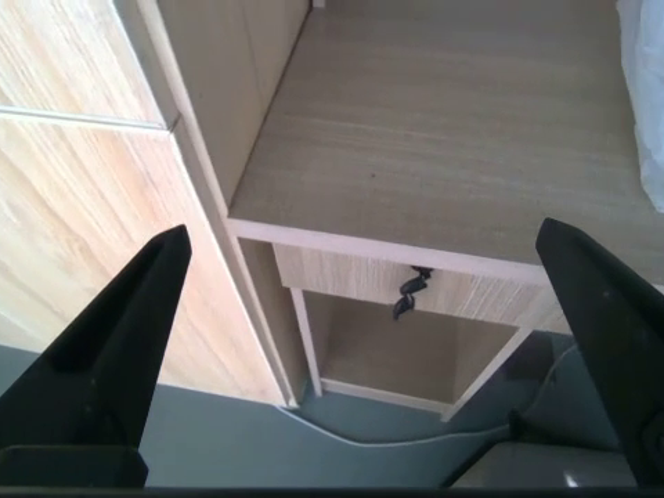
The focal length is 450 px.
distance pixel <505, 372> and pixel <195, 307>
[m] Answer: 0.780 metres
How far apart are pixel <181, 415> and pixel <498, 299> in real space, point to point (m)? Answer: 0.819 metres
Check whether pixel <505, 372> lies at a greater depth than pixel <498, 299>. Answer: yes
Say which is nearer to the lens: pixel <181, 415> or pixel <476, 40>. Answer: pixel <476, 40>
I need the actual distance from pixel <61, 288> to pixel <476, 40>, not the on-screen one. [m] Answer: 0.599 metres
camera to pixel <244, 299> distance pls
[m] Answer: 0.518 metres
